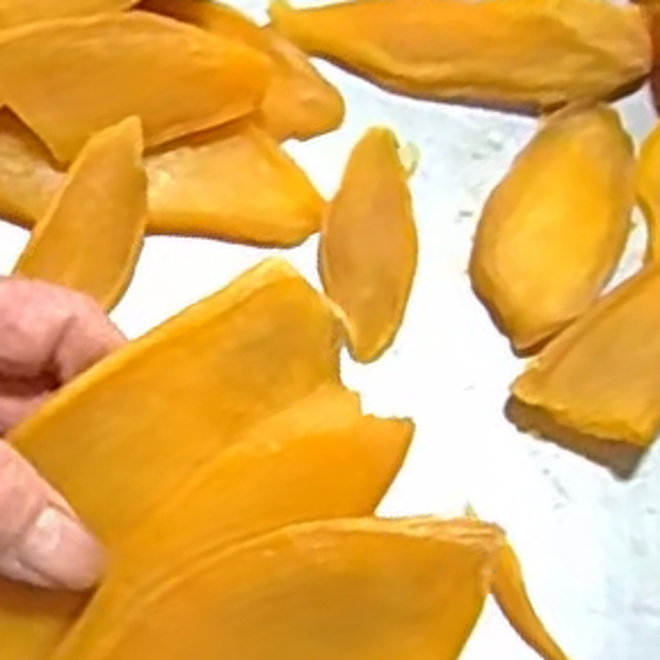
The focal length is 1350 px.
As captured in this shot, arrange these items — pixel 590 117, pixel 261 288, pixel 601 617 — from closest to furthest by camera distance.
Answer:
pixel 261 288 → pixel 601 617 → pixel 590 117

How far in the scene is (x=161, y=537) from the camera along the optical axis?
0.27m

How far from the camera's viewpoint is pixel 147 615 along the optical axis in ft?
0.87

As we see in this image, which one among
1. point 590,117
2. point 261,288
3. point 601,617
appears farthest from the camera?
point 590,117

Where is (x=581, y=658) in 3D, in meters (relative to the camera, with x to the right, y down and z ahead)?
(0.066, 0.088, 0.367)

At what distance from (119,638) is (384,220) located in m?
0.18

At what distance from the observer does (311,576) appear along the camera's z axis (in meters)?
0.27

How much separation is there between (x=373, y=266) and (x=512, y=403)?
0.184 feet

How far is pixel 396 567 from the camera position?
267mm

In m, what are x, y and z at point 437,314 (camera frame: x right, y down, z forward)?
(0.031, -0.005, 0.397)

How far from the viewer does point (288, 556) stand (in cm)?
26.6

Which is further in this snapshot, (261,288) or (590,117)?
(590,117)

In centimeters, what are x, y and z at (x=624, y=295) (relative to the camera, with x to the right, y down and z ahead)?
(8.3, -1.0, 39.1)

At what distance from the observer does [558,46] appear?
1.370 feet

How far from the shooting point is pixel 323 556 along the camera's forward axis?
26.6 cm

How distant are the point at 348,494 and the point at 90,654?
0.06 metres

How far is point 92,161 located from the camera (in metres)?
0.38

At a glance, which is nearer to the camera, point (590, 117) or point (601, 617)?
point (601, 617)

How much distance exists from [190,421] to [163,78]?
0.463 ft

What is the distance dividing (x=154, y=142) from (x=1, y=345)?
131mm

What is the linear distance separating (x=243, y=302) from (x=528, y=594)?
13.7cm

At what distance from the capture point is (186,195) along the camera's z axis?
39.7cm

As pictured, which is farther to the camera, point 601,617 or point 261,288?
point 601,617
